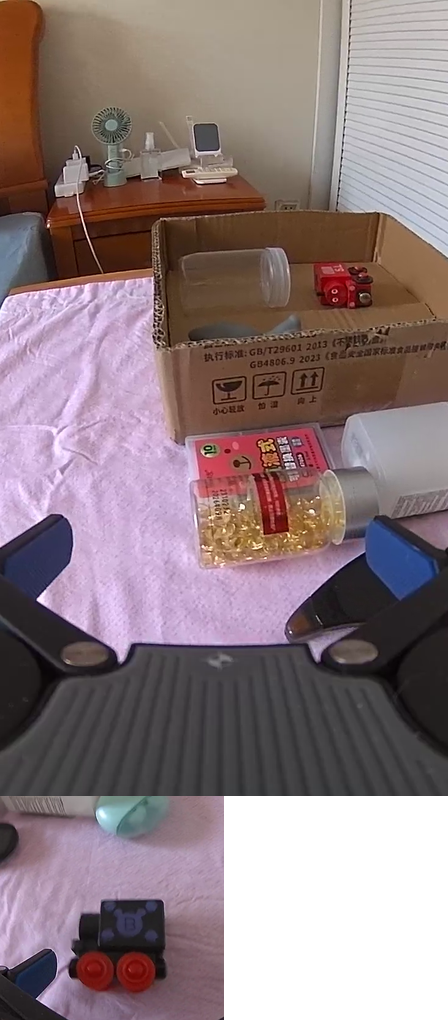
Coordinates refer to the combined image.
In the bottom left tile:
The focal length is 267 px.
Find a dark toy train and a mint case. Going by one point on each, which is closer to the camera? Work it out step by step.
Dark toy train: at (122, 945), depth ~ 13.5 cm
Mint case: at (132, 808), depth ~ 18.1 cm
Compare the depths: 13.5 < 18.1
Answer: dark toy train
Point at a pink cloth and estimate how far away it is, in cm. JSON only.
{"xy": [223, 868], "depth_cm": 18.5}
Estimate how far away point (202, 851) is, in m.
0.192
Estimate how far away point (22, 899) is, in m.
0.177
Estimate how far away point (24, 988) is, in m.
0.095
